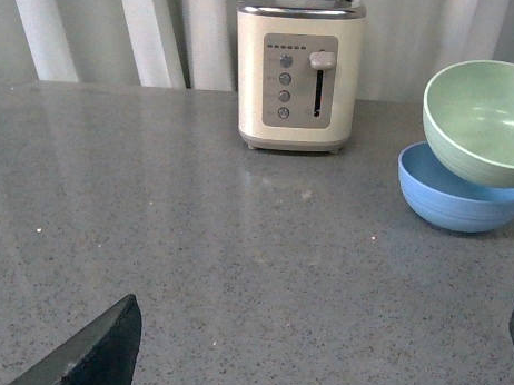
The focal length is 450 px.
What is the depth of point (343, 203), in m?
0.490
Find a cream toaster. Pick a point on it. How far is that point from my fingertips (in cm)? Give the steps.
Where the fingertips would meet: at (318, 311), depth ~ 10.2 cm
Cream toaster: at (298, 68), depth ~ 51.6 cm
Forward = object depth - fingertip depth = 51.6 - 10.2 = 41.4 cm
Right of the fingertips ~ 1.3 cm
Down from the fingertips ~ -19.6 cm
Straight-line distance = sqrt(forward**2 + right**2 + down**2) = sqrt(41.4**2 + 1.3**2 + (-19.6)**2) = 45.8 cm
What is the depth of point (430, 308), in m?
0.358
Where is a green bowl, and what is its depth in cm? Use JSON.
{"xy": [503, 121], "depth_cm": 45.2}
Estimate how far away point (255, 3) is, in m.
0.497
